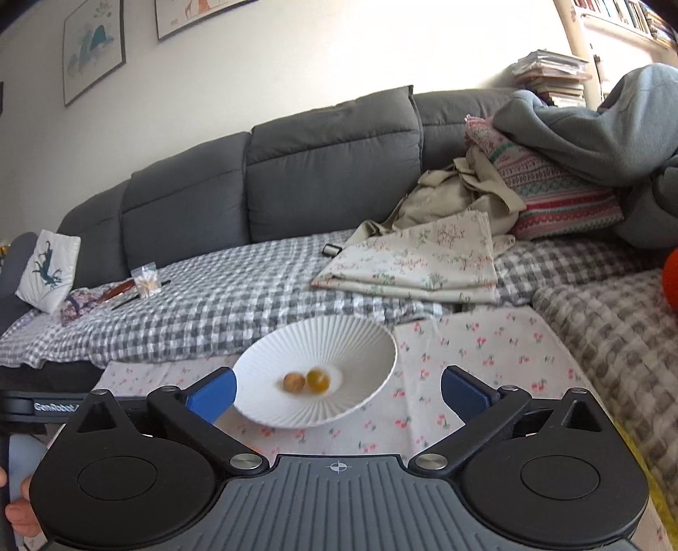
Prompt: Identify the one closer to the camera: the spot at pixel <281, 284> or the spot at pixel <431, 168>.
Response: the spot at pixel <281, 284>

Prompt: For the spot at pixel <162, 259> and the striped patterned cushion located at <551, 199>, how much farther from the camera is the first? In cm, please.
Response: 54.7 cm

Prompt: which is nearer, the spot at pixel <432, 283> or the spot at pixel <326, 48>
Response: the spot at pixel <432, 283>

Prompt: Measure the straight-line distance from the striped patterned cushion located at <551, 199> to the spot at pixel <432, 283>. In cm, please.
Response: 30.3 cm

Prompt: Distance of the spot at pixel <235, 70> from the lens? In cm, please.
Response: 102.2 cm

Prompt: Compute the depth of the spot at pixel <198, 87> in camera coordinates. In cm, please.
Response: 105.0 cm

